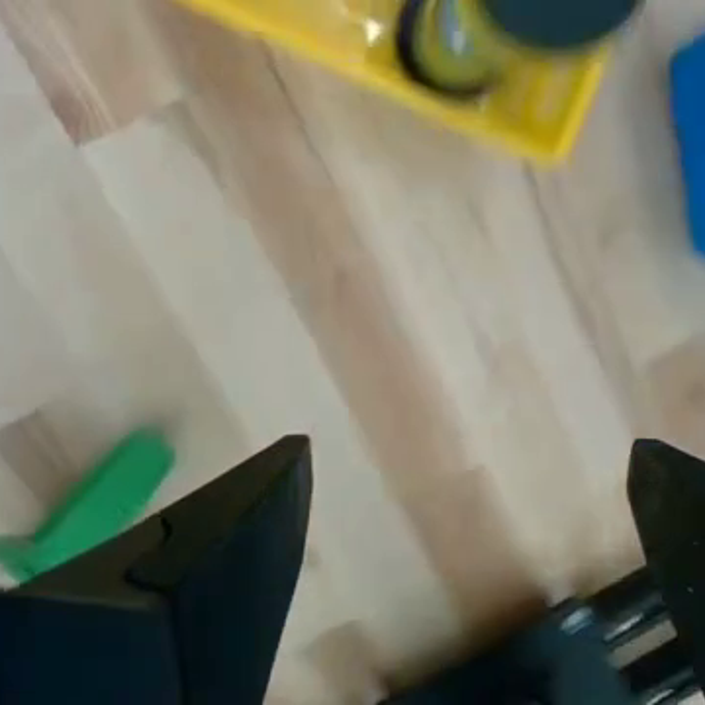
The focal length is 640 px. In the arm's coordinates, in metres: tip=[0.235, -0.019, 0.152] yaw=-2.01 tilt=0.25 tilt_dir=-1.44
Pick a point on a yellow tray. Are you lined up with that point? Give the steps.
Yellow tray: pixel (525, 116)
Spot straight below the gripper: (356, 316)
Error right in the picture ≈ 0.063 m
Error up in the picture ≈ 0.078 m
Picture right, in the arm's axes = (cos(yaw), sin(yaw)) = (cos(-2.01), sin(-2.01)) = (-0.425, -0.905)
Picture up, in the arm's axes = (-sin(yaw), cos(yaw)) = (0.905, -0.425)
Move = error right * picture right + error up * picture up = 0.063 * (-0.425, -0.905) + 0.078 * (0.905, -0.425) = (0.044, -0.090) m
Target = tip + move = (0.235, -0.019) + (0.044, -0.090) = (0.279, -0.109) m
Length of the move = sqrt(0.044^2 + (-0.090)^2) = 0.100 m
Lined up (within 0.02 m)? 0.100 >= 0.02, so no
